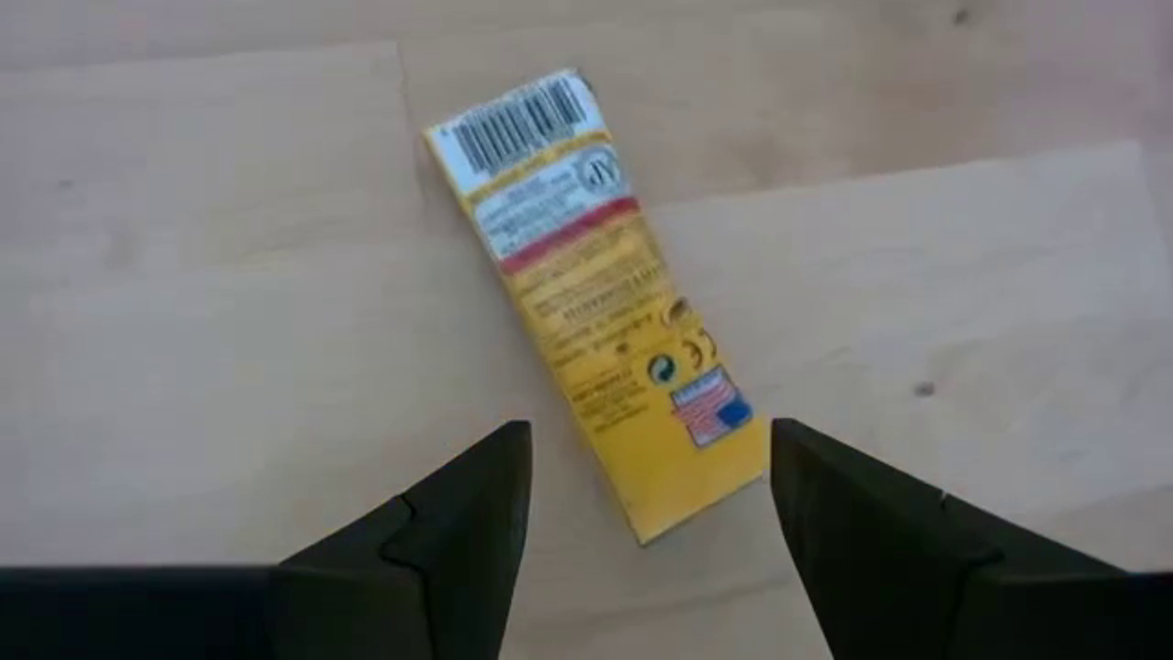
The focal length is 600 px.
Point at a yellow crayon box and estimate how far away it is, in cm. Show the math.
Pixel: (673, 429)
Edges: (499, 98), (713, 501)
Size in pixels = √((713 - 499)² + (501 - 98)²) = 456 px
Real size ≈ 9.9 cm
Depth = focal length · real size / size in pixels = 600 · 9.9 / 456 = 13.0 cm
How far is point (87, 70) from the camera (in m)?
0.130
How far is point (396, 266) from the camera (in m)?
0.138
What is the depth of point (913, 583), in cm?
6.6
